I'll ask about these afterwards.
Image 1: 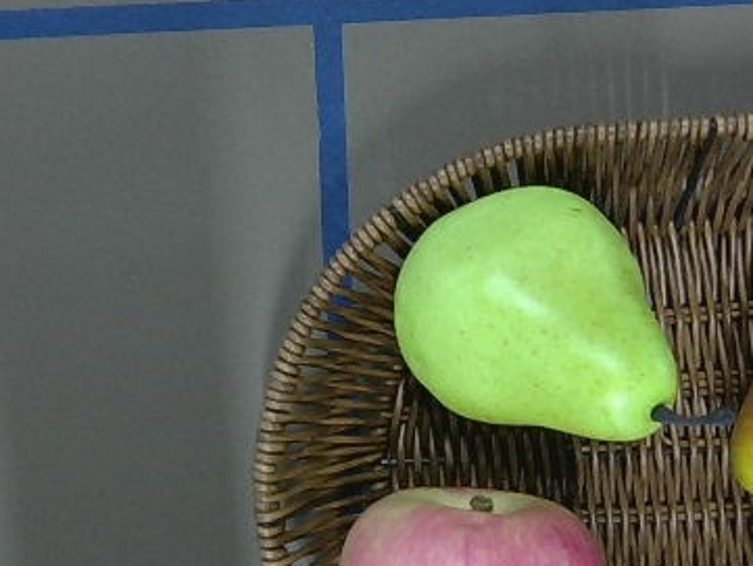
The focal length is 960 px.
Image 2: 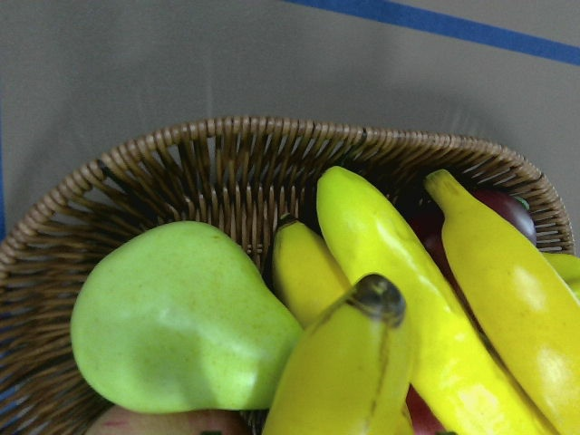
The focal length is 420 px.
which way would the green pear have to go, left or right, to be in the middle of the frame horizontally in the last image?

Right

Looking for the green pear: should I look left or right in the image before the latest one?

Right

